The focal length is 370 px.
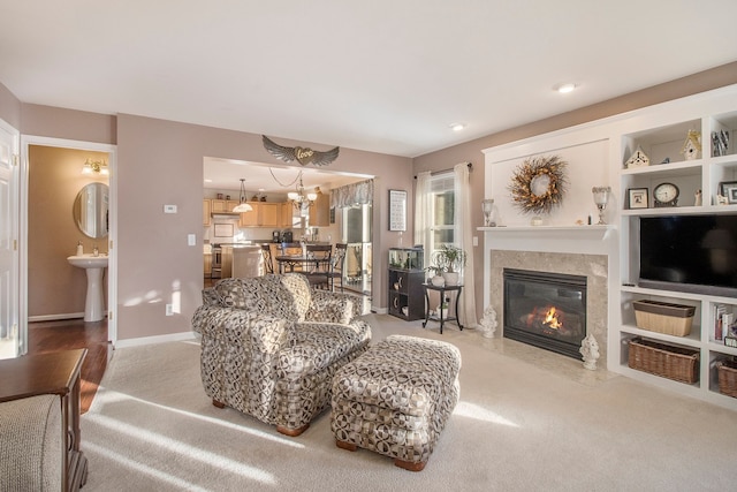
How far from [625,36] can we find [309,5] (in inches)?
78.8

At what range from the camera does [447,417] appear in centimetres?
219

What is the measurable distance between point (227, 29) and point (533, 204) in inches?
129

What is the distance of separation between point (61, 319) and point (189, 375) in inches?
134

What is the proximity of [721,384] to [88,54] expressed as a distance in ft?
16.8

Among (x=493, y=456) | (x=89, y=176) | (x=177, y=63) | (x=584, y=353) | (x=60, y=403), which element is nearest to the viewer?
(x=60, y=403)

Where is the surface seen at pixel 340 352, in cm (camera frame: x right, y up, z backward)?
(-19, -70, -245)

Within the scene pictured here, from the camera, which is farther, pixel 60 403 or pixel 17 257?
pixel 17 257

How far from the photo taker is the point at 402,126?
14.0 feet

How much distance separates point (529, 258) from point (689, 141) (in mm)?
1713

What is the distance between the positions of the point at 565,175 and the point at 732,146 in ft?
3.97

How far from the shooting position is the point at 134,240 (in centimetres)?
397

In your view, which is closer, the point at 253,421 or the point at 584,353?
the point at 253,421

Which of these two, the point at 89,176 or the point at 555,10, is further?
the point at 89,176

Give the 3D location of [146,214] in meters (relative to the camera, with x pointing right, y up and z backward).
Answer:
(-2.41, 0.34, -4.03)

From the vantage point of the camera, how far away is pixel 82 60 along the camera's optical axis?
276 centimetres

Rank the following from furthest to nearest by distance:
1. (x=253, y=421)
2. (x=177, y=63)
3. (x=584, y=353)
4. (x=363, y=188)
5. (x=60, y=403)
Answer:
(x=363, y=188) > (x=584, y=353) > (x=177, y=63) > (x=253, y=421) > (x=60, y=403)

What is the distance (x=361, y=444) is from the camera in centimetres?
195

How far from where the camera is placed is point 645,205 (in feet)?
10.3

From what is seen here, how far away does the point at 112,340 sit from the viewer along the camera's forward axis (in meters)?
4.01

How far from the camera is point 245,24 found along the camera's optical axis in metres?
2.28

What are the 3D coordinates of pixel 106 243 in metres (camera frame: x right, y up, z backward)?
(-3.89, 0.03, -5.50)

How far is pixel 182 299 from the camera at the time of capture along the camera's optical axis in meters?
4.23
